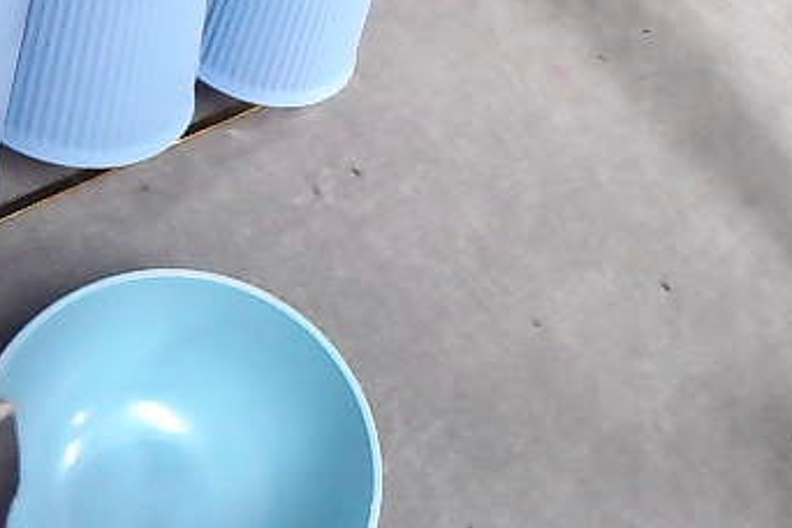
remaining TCP advance to the teal bowl @ (x=195, y=517) (cm): 17.7
the teal bowl @ (x=195, y=517) left-right offset relative to the gripper (cm; positive means right): -7.3
